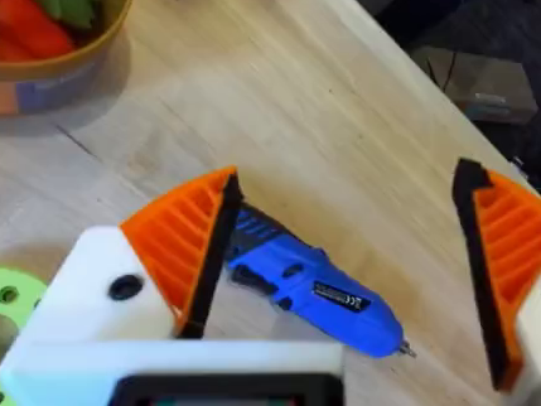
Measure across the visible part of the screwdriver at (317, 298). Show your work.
Physical span ≈ 4.4 cm
Opposite edges: (305, 318), (337, 268)
Span in pixels = √((337 − 305)² + (318 − 268)²) = 59 px
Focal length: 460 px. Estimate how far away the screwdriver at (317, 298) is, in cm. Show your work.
Distance = focal length × physical span / span in pixels = 460 × 4.4 / 59 = 34.3 cm
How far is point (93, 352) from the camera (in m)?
0.095
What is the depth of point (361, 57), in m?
0.503
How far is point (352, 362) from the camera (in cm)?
38.3
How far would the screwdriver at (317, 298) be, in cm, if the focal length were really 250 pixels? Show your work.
Distance = focal length × physical span / span in pixels = 250 × 4.4 / 59 = 18.6 cm
